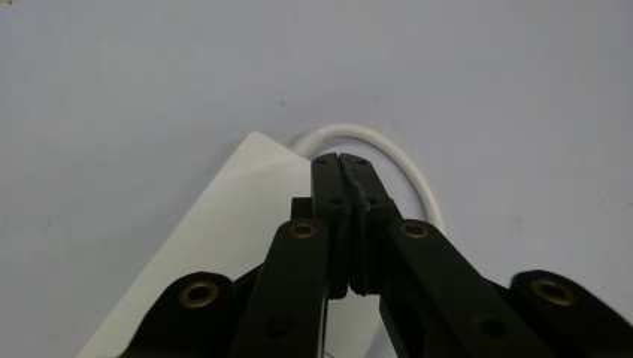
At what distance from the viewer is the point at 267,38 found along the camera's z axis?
0.623ft

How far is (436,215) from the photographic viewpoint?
0.155 metres

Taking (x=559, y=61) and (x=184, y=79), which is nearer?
(x=184, y=79)

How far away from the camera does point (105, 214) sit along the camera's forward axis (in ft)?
0.475

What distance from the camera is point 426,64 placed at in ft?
0.648

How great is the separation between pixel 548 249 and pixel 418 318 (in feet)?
0.476

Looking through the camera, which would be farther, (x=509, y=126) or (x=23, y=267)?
(x=509, y=126)

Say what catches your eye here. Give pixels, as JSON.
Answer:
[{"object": "cord", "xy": [359, 133]}]

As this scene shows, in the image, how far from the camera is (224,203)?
5.09 inches

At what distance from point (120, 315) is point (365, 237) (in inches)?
3.63

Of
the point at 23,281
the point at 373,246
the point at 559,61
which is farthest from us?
the point at 559,61

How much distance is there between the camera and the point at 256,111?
0.172m

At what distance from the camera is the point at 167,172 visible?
155mm

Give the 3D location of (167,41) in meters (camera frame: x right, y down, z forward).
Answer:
(-0.084, -0.078, 0.181)

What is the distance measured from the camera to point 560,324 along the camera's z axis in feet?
0.172

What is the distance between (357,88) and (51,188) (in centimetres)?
15.9

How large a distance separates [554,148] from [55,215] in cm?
26.1

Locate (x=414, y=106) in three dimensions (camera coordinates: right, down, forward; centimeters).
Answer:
(5.6, -4.2, 18.5)
